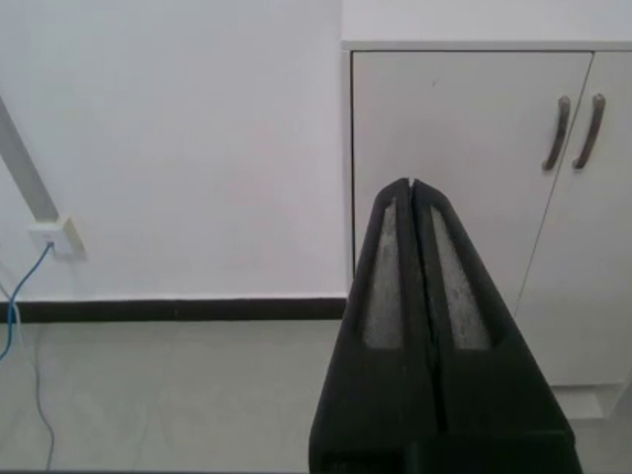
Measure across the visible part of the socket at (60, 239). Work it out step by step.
Physical size ≈ 8.3 cm
Edges: (37, 245), (76, 236)
Apparent size = √((76 - 37)² + (245 - 236)²) = 40 px
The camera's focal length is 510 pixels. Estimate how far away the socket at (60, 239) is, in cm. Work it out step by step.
Depth = focal length × physical size / apparent size = 510 × 8.3 / 40 = 105.8 cm
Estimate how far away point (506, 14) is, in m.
0.551
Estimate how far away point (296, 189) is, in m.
0.954
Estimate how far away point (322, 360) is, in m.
1.111
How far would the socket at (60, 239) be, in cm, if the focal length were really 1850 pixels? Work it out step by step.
Depth = focal length × physical size / apparent size = 1850 × 8.3 / 40 = 383.9 cm
